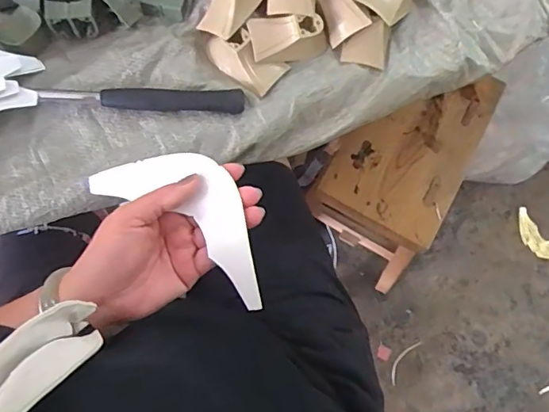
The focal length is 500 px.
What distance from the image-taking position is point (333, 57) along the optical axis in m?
0.518

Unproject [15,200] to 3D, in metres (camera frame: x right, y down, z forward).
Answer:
(-0.235, -0.005, 0.452)

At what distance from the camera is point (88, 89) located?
483 mm

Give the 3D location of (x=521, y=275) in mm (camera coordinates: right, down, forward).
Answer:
(586, 165, 1183)

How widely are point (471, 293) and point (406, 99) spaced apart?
0.788 m

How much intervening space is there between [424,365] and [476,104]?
59.9 cm

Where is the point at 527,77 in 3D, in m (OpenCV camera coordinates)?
(0.457, -0.233, 0.899)

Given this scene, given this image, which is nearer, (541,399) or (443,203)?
(443,203)

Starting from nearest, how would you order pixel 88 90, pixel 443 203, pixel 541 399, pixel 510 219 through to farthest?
pixel 88 90 < pixel 443 203 < pixel 541 399 < pixel 510 219

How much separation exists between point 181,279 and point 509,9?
44.8 cm

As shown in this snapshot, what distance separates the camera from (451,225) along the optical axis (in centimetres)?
121.4

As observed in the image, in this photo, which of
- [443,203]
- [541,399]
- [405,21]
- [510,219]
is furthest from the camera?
[510,219]

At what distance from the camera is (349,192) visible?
75.9 centimetres

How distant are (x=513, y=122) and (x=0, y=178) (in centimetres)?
84.4

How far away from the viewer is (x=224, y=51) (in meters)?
0.513

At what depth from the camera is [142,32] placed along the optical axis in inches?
19.95

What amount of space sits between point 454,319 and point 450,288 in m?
0.073

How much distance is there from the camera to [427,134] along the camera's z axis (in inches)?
31.42

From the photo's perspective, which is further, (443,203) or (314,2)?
(443,203)

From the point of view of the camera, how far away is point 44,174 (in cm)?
46.0

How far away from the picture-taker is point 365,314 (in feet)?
3.820

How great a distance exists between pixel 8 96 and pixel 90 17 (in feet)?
0.365
